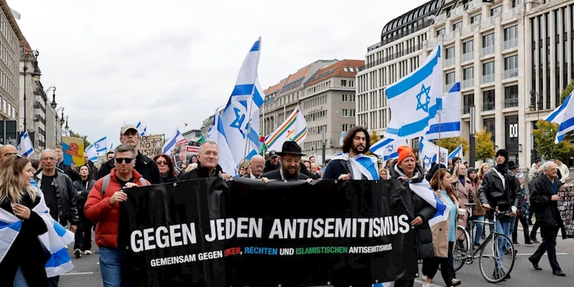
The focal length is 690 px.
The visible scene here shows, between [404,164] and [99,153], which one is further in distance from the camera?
[99,153]

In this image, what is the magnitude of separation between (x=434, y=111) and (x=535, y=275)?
3.00 meters

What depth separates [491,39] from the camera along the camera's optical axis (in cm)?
7584

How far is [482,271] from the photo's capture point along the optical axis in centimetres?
1028

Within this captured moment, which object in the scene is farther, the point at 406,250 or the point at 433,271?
the point at 433,271

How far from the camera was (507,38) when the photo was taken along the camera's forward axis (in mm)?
73664

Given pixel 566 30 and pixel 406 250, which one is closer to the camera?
pixel 406 250

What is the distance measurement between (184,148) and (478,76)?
55090 millimetres

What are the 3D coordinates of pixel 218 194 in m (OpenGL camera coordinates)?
(-0.63, -0.47, -6.36)

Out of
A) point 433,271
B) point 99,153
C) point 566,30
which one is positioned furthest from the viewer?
point 566,30

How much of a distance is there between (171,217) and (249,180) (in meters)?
0.86

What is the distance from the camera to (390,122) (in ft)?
39.7

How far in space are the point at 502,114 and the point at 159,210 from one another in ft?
236

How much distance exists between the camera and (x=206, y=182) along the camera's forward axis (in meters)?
6.30

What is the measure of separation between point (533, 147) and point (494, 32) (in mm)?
15551

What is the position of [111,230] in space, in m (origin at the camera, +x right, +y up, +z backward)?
(-1.53, -0.76, -6.09)

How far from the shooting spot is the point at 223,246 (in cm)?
635

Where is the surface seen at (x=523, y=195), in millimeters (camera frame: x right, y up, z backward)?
(5141, -1127, -14907)

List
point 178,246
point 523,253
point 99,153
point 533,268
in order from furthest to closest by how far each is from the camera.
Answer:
point 99,153, point 523,253, point 533,268, point 178,246

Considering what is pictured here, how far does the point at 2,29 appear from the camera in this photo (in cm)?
7621

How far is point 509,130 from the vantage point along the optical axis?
72.8 m

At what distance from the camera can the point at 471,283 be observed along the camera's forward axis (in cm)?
996

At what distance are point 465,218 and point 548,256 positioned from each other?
4.69 ft
